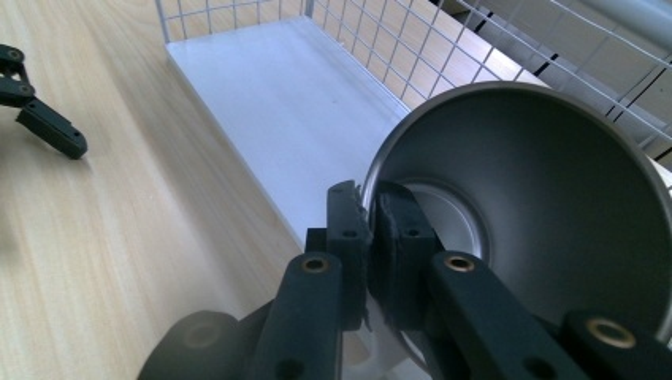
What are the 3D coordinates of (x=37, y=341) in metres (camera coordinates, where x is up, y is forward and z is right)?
(-0.077, 0.173, -0.151)

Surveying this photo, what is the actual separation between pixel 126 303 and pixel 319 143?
162mm

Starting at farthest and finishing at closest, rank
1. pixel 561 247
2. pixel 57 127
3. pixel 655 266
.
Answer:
pixel 57 127 → pixel 561 247 → pixel 655 266

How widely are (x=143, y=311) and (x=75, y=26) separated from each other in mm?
296

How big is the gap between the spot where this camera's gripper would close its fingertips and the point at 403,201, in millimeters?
20

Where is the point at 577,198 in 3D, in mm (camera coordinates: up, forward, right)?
(-4, 137, 97)

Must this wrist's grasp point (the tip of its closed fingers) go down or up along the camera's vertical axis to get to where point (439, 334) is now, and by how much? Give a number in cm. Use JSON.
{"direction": "down", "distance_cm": 2.4}

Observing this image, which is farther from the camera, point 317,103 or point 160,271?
point 317,103

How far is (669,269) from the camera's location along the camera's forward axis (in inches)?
3.73

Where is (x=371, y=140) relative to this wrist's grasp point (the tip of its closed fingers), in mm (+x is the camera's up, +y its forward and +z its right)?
(46, 164, 20)

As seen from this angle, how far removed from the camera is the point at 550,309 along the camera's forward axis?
0.141 meters

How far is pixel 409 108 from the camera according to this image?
1.048 feet

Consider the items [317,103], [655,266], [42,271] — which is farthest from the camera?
[317,103]

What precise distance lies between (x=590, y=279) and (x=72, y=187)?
0.288 m

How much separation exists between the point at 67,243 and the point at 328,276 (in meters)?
0.210

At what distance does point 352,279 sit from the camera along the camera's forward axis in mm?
80

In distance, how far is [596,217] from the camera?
0.420ft

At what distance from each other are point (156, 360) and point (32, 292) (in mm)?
195

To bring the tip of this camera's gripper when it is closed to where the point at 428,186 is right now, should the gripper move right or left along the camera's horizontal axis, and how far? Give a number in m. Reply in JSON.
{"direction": "right", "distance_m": 0.040}

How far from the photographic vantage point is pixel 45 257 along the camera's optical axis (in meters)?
0.197

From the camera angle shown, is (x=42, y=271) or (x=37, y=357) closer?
(x=37, y=357)

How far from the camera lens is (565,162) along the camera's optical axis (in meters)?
0.138

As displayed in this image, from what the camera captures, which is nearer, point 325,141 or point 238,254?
point 238,254

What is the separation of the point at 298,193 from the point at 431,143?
103 mm

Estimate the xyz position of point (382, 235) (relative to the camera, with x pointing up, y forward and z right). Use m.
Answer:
(-0.012, 0.089, 0.012)

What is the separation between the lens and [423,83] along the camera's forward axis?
349 mm

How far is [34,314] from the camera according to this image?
0.589 feet
